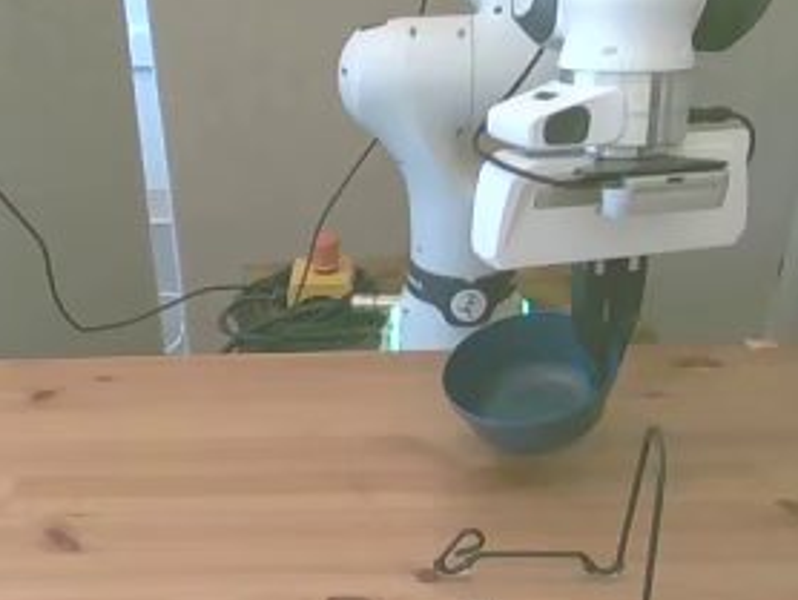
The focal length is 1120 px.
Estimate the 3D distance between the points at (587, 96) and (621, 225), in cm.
9.3
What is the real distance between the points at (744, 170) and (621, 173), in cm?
10.1
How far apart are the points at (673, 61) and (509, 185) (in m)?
0.12
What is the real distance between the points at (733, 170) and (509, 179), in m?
0.17
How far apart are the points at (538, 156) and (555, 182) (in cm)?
3.0
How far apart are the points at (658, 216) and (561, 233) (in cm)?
7.3
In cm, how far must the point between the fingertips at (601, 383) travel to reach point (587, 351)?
2.8
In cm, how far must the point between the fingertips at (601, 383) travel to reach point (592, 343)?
3.8
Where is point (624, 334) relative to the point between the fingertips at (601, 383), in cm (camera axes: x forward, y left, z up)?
-2.4, -1.0, 3.4
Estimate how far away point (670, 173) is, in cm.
75.4
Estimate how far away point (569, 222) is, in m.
0.75
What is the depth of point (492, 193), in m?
0.74
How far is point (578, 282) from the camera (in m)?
0.80
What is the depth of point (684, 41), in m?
0.70
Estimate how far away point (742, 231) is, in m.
0.79
